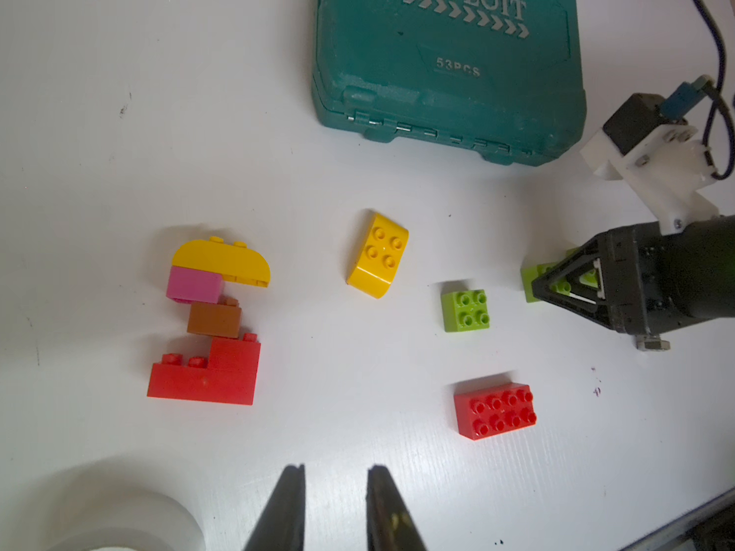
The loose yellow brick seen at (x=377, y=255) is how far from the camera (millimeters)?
260
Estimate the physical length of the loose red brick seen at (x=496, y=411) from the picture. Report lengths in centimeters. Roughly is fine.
7
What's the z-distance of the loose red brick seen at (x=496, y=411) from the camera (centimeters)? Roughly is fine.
27
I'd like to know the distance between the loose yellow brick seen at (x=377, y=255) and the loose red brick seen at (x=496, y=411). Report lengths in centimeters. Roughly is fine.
15
